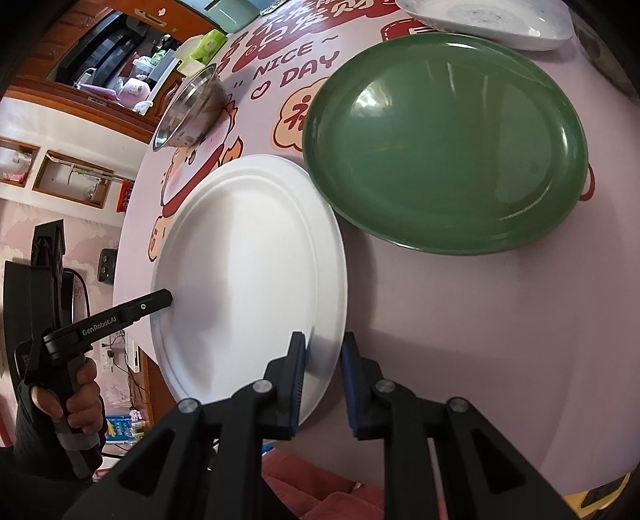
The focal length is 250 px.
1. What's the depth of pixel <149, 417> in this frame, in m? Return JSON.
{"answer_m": 1.088}
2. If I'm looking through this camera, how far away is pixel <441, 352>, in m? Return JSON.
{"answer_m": 0.105}
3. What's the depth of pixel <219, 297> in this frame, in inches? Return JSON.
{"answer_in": 7.3}
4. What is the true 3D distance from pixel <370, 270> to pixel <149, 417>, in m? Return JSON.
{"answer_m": 1.745}
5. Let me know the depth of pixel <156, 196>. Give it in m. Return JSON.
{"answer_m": 0.328}
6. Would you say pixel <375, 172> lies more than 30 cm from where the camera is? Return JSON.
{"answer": false}
